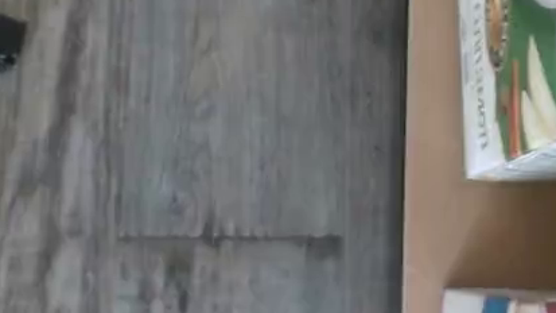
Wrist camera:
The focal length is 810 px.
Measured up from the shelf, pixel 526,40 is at 12.2 centimeters.
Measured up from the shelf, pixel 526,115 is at 11.4 centimeters.
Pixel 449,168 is 0.0 centimeters above the shelf.
